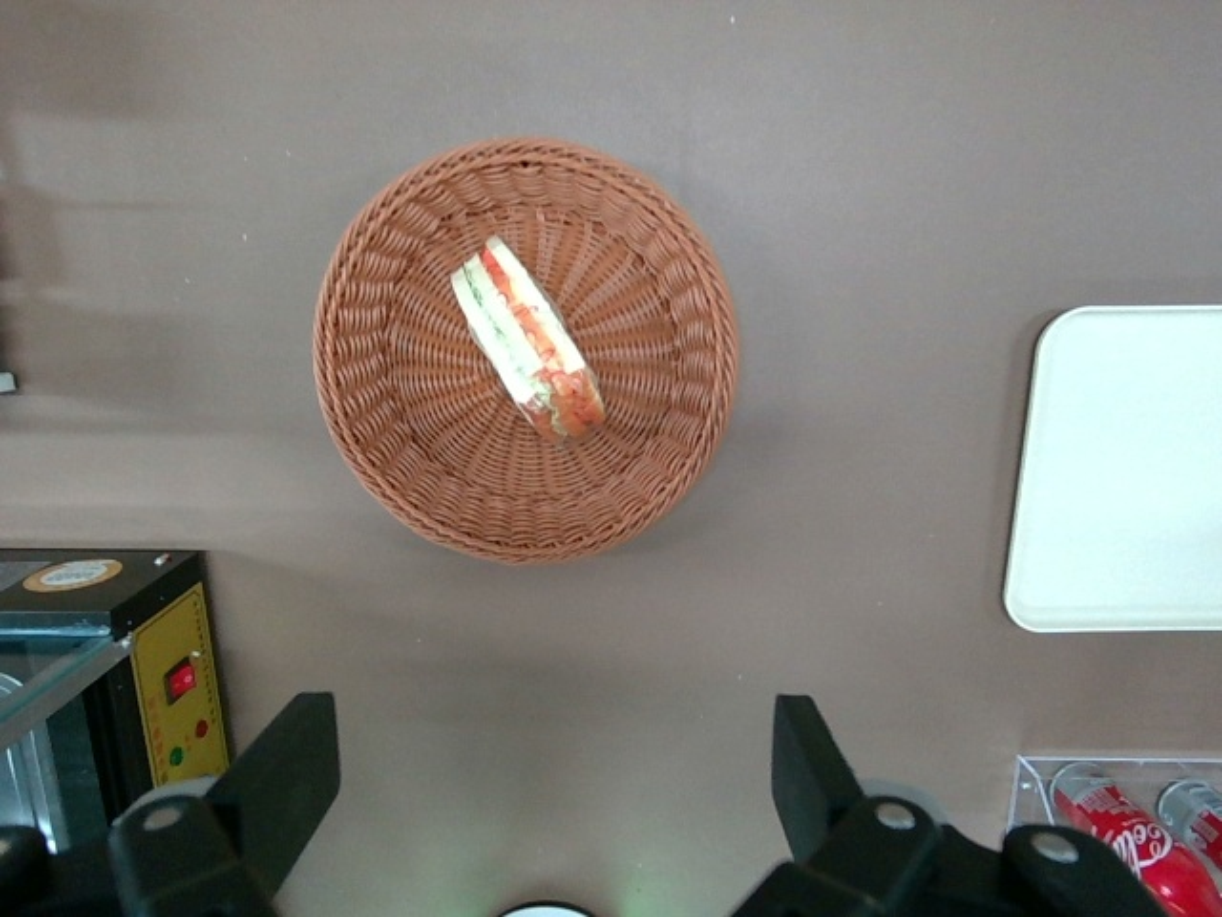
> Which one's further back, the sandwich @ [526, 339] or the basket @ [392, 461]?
the basket
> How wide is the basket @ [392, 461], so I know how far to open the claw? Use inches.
approx. 11.6 in
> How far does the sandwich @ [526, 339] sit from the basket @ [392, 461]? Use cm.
approx. 16.1 cm
